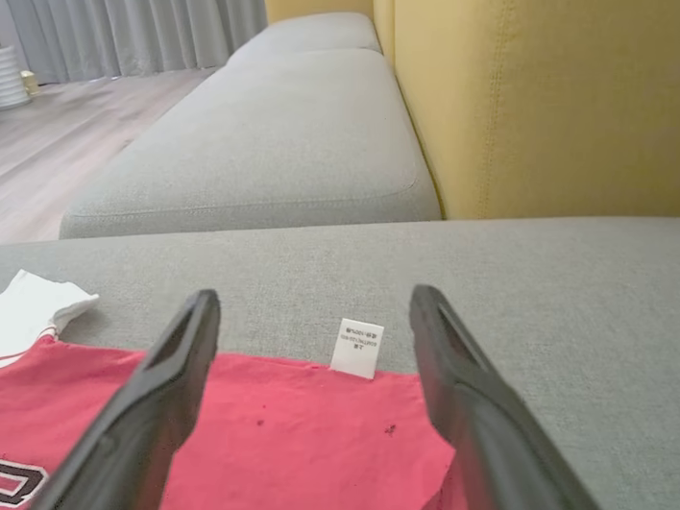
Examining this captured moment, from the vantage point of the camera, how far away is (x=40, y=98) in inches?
127.94

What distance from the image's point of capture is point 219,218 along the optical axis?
25.33 inches

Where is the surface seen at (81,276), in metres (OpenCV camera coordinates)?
(-0.240, 0.020, 0.422)

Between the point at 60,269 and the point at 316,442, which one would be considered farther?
the point at 60,269

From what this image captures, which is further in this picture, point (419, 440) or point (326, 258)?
point (326, 258)

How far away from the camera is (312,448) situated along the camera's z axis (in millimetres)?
248

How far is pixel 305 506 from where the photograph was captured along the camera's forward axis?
0.224 m

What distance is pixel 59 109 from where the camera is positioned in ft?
9.375

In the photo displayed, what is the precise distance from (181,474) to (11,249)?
0.402m

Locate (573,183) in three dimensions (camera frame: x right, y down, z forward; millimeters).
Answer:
(266, -81, 557)

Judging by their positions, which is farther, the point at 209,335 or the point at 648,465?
the point at 648,465

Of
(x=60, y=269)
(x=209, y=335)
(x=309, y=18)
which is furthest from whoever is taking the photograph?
(x=309, y=18)

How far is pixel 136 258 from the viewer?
1.468 feet

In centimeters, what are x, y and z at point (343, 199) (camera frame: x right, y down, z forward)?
(0.4, -7.5, 64.1)

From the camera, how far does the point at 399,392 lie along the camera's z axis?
0.276 metres

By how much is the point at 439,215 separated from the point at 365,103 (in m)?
0.362

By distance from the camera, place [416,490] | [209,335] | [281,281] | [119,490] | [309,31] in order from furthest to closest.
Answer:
[309,31]
[281,281]
[416,490]
[209,335]
[119,490]

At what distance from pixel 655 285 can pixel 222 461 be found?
0.331 metres

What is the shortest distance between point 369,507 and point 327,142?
594 mm

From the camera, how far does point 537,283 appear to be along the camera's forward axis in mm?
368

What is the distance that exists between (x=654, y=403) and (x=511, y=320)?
0.093 meters

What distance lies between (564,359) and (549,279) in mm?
92

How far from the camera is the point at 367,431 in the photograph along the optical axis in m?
0.256
